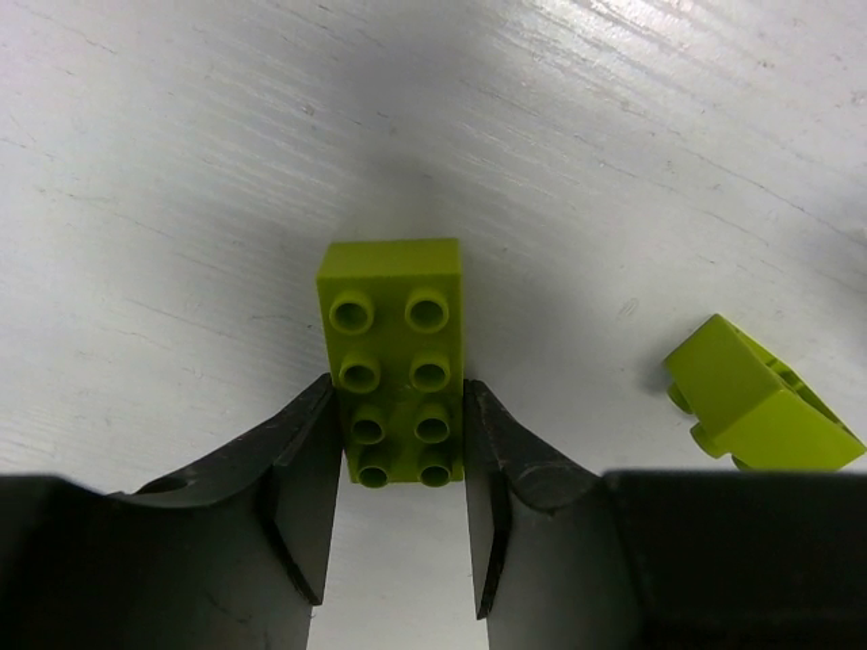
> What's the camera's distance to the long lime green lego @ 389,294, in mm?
About 116 millimeters from the camera.
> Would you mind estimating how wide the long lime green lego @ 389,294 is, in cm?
It's about 3 centimeters across.
